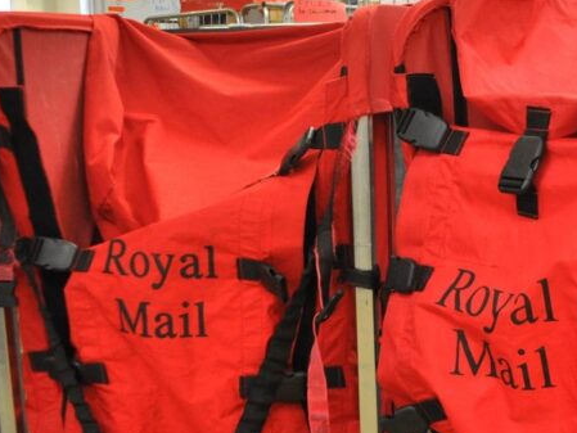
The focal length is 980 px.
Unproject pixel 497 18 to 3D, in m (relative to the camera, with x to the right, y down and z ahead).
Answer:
(0.41, -0.39, 1.91)

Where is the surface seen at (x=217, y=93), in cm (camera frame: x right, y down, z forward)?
(-16, -29, 237)

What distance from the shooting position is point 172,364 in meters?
2.13

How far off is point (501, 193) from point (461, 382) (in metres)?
0.35

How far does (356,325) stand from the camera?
2.09 meters

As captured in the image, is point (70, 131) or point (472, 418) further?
point (70, 131)

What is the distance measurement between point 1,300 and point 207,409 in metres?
0.55

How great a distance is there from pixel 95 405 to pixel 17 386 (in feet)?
1.17

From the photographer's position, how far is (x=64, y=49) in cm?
231

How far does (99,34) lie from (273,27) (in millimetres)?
387

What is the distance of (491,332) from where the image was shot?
169 cm

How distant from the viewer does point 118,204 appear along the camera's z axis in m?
2.25

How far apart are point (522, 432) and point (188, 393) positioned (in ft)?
2.50

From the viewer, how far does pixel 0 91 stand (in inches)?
87.5

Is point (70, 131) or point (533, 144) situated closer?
point (533, 144)

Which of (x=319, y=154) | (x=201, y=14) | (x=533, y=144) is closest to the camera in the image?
(x=533, y=144)

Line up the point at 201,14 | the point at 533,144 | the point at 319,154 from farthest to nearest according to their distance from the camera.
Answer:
the point at 201,14 > the point at 319,154 > the point at 533,144

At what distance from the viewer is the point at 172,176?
2.29m

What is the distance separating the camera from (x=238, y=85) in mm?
2378

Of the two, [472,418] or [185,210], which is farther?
[185,210]

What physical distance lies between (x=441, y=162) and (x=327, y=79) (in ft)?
1.46

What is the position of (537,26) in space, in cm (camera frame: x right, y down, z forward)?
(50, -38, 194)

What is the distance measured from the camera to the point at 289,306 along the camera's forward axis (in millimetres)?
2068
